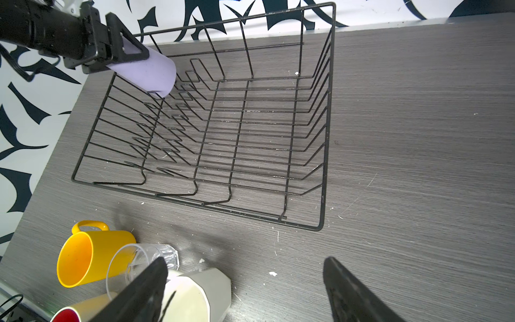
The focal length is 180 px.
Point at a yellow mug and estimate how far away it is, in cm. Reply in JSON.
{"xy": [88, 272], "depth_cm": 29.1}
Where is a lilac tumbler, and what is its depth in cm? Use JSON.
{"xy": [151, 74], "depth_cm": 34.7}
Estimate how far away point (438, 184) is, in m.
0.280
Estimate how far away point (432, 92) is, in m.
0.322
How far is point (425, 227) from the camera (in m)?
0.269
